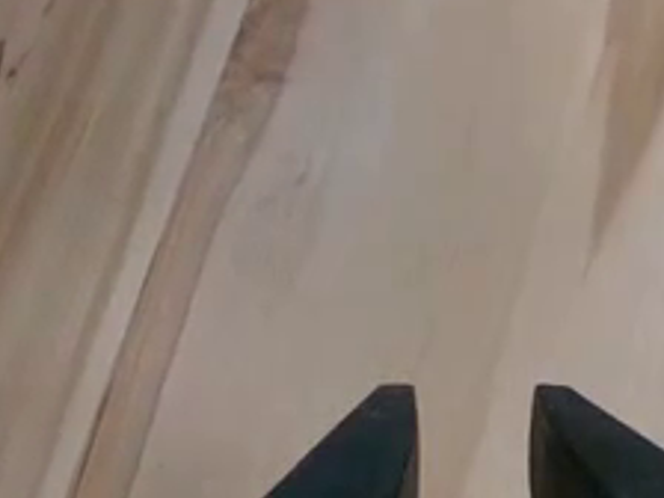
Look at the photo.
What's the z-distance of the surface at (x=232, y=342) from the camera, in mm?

About 231 mm.

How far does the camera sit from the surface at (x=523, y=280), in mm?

About 245 mm.

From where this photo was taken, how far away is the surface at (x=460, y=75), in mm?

About 257 mm.

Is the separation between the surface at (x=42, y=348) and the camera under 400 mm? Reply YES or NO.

YES.

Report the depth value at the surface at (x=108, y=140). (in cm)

About 23.9 cm.

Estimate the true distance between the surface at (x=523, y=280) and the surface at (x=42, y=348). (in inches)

About 4.6 in.

